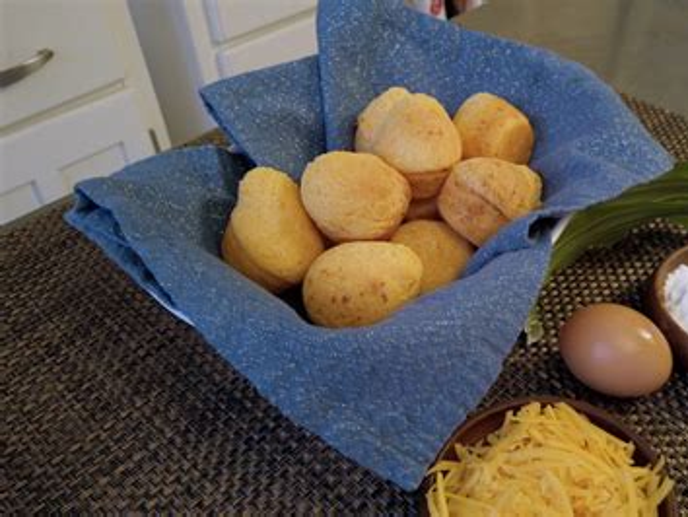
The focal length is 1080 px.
width (the golden brown bread roll seen at <271, 232>)	2in
the brown egg observed depth	21in
